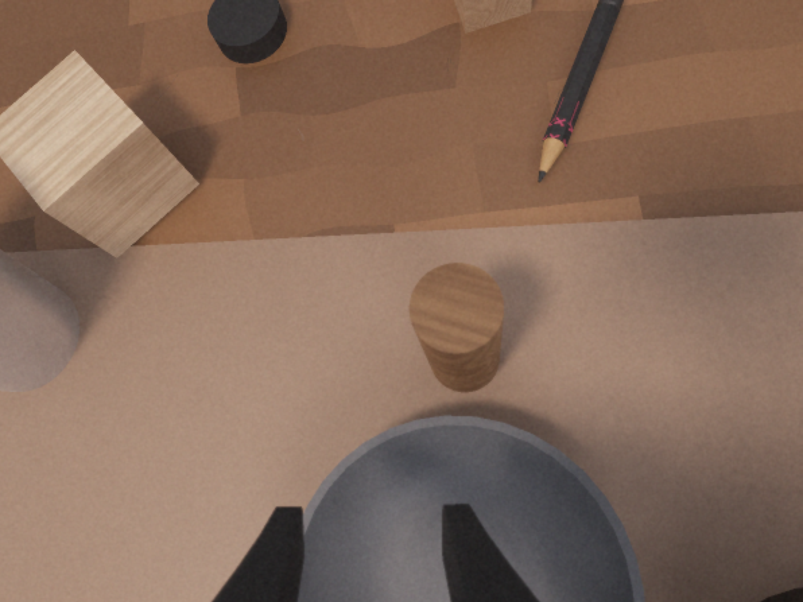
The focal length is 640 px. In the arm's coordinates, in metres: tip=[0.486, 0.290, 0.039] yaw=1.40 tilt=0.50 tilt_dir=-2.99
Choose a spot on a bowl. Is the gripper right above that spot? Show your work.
Bowl: at (398, 538)
Going straight down, the gripper lands at: (410, 518)
Error right in the image ≈ -0.004 m
Error up in the image ≈ -0.006 m
Image right, in the arm's axes = (cos(yaw), sin(yaw)) = (cos(1.40), sin(1.40)) = (0.170, 0.985)
Image up, in the arm's axes = (-sin(yaw), cos(yaw)) = (-0.985, 0.170)
Move = error right · image right + error up · image up = -0.004 · (0.170, 0.985) + (-0.006) · (-0.985, 0.170) = (0.005, -0.005) m
New position = tip + move = (0.486, 0.290) + (0.005, -0.005) = (0.491, 0.285) m
Distance to move = √(0.005² + (-0.005)²) = 0.007 m
Lined up (within 0.02 m)? 0.007 < 0.02, so yes
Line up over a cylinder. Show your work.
Cylinder: at (458, 325)
Going straight down, the gripper lands at: (410, 518)
Error right in the image ≈ 0.023 m
Error up in the image ≈ 0.052 m
Image right, in the arm's axes = (cos(yaw), sin(yaw)) = (cos(1.40), sin(1.40)) = (0.170, 0.985)
Image up, in the arm's axes = (-sin(yaw), cos(yaw)) = (-0.985, 0.170)
Move = error right · image right + error up · image up = 0.023 · (0.170, 0.985) + 0.052 · (-0.985, 0.170) = (-0.047, 0.031) m
New position = tip + move = (0.486, 0.290) + (-0.047, 0.031) = (0.439, 0.321) m
Distance to move = √((-0.047)² + 0.031²) = 0.056 m
Lined up before moving (within 0.02 m)? 0.056 ≥ 0.02, so no
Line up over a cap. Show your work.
Cap: at (247, 28)
Going straight down, the gripper lands at: (410, 518)
Error right in the image ≈ -0.064 m
Error up in the image ≈ 0.208 m
Image right, in the arm's axes = (cos(yaw), sin(yaw)) = (cos(1.40), sin(1.40)) = (0.170, 0.985)
Image up, in the arm's axes = (-sin(yaw), cos(yaw)) = (-0.985, 0.170)
Move = error right · image right + error up · image up = -0.064 · (0.170, 0.985) + 0.208 · (-0.985, 0.170) = (-0.216, -0.028) m
New position = tip + move = (0.486, 0.290) + (-0.216, -0.028) = (0.270, 0.262) m
Distance to move = √((-0.216)² + (-0.028)²) = 0.218 m
Lined up before moving (within 0.02 m)? 0.218 ≥ 0.02, so no
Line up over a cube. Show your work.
Cube: at (89, 158)
Going straight down, the gripper lands at: (410, 518)
Error right in the image ≈ -0.107 m
Error up in the image ≈ 0.128 m
Image right, in the arm's axes = (cos(yaw), sin(yaw)) = (cos(1.40), sin(1.40)) = (0.170, 0.985)
Image up, in the arm's axes = (-sin(yaw), cos(yaw)) = (-0.985, 0.170)
Move = error right · image right + error up · image up = -0.107 · (0.170, 0.985) + 0.128 · (-0.985, 0.170) = (-0.144, -0.084) m
New position = tip + move = (0.486, 0.290) + (-0.144, -0.084) = (0.342, 0.206) m
Distance to move = √((-0.144)² + (-0.084)²) = 0.167 m
Lined up before moving (within 0.02 m)? 0.167 ≥ 0.02, so no
